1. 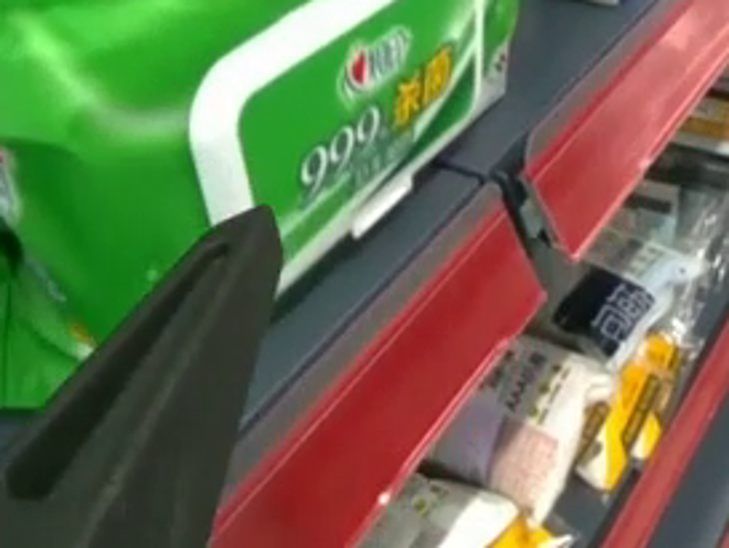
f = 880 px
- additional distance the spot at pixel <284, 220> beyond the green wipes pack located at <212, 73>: 35mm
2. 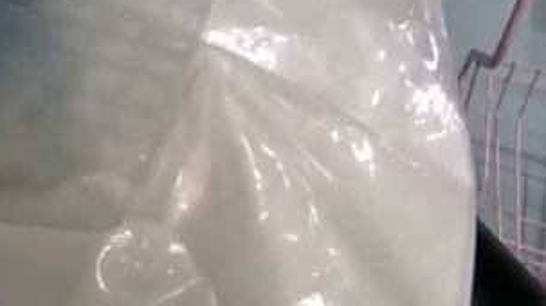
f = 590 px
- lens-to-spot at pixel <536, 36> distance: 1940mm
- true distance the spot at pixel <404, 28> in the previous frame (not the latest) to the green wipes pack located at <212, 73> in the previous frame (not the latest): 62mm
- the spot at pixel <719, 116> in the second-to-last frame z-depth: 922mm
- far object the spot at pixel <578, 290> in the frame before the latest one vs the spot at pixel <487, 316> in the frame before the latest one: the spot at pixel <578, 290> in the frame before the latest one
